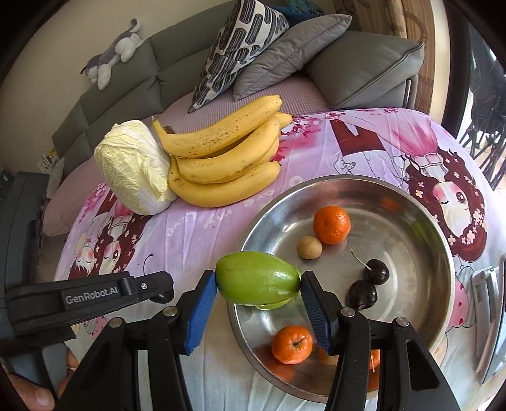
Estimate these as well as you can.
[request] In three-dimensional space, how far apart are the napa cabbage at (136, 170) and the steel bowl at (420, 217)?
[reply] ~356 millimetres
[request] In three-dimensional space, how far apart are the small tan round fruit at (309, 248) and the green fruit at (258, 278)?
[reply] ~96 millimetres
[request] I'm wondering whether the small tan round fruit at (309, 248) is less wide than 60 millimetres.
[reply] yes
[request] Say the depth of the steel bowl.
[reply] ~157 millimetres
